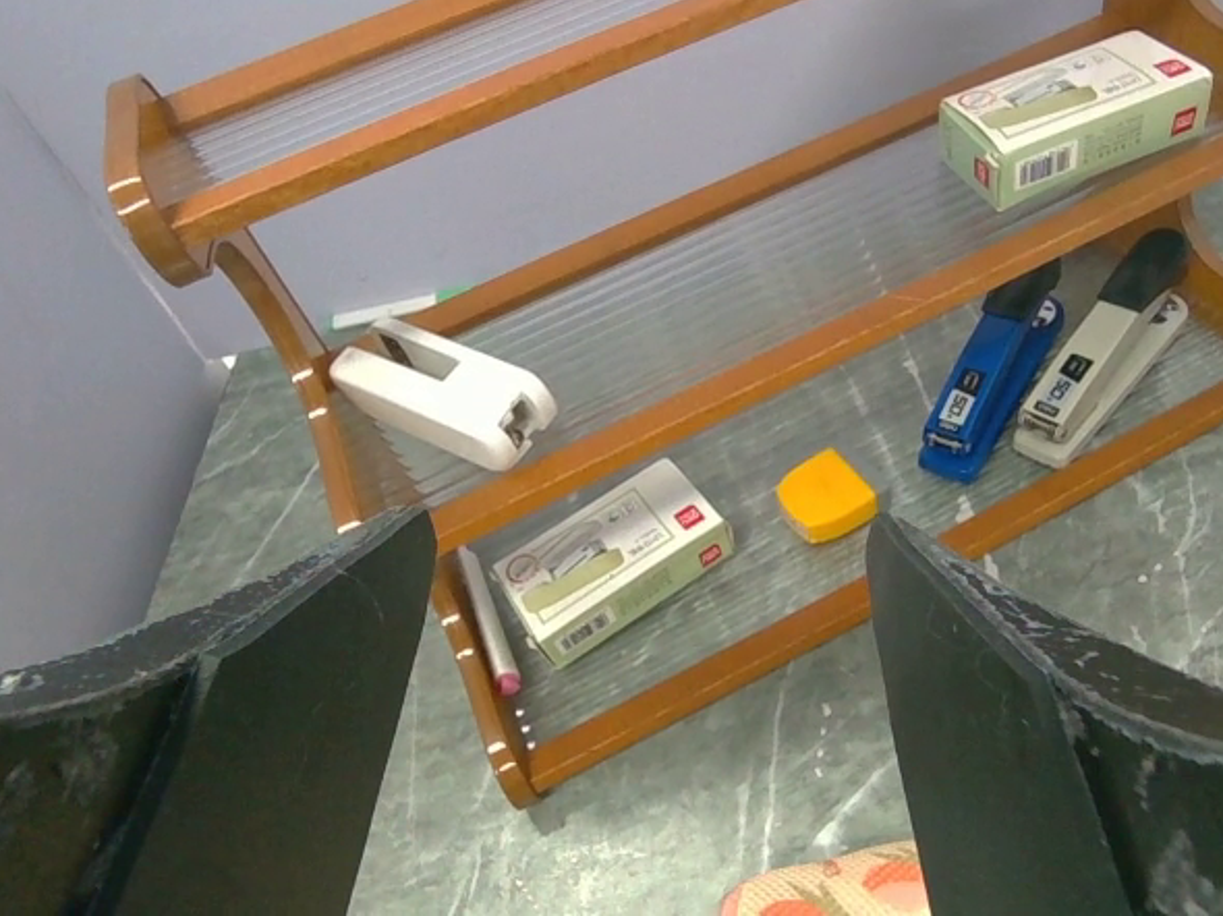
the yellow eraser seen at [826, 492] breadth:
4.5 cm.
